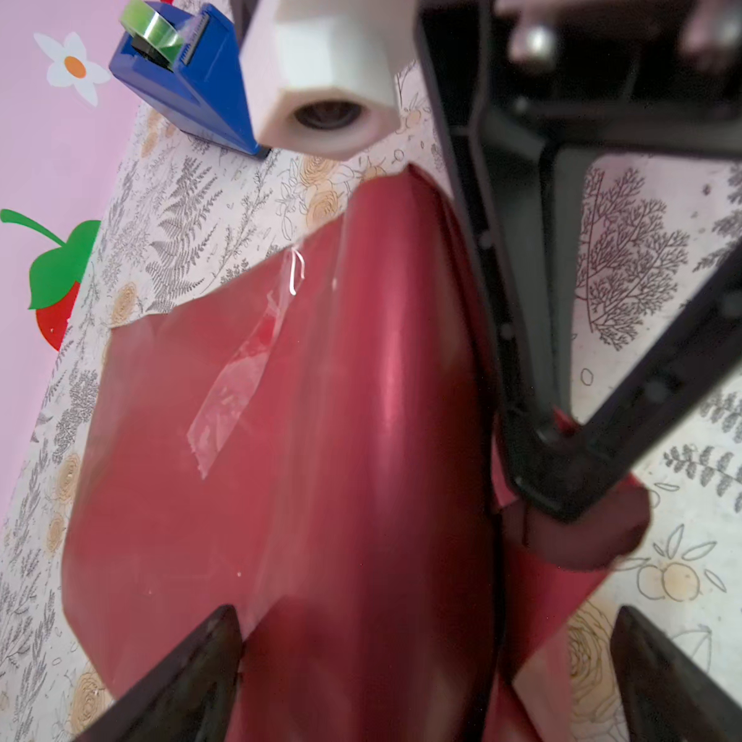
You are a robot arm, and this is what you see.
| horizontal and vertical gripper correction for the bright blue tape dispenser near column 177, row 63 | 0.152 m left and 0.141 m up |
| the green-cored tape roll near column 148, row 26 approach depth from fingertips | 0.307 m |
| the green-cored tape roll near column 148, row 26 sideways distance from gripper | 0.192 m left |
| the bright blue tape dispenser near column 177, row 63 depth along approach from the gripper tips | 0.255 m |
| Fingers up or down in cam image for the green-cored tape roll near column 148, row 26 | up |
